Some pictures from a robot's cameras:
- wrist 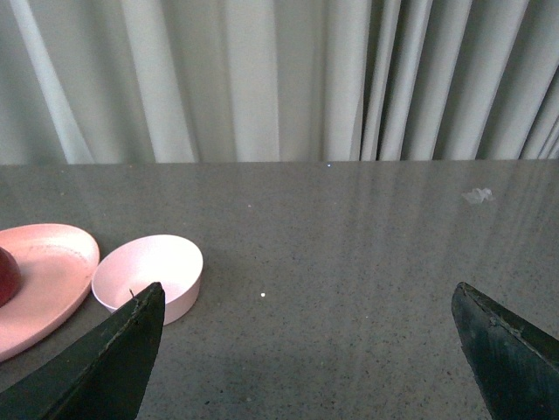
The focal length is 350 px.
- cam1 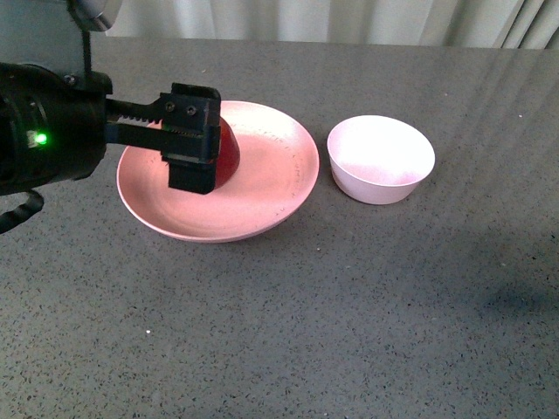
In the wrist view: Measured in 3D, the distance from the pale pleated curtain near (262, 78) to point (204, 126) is 6 inches.
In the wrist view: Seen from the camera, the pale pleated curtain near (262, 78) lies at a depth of 24 inches.
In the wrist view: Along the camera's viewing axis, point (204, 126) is 28 inches out.
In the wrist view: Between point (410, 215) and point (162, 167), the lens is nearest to point (410, 215).
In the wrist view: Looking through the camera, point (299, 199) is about 24 inches away.
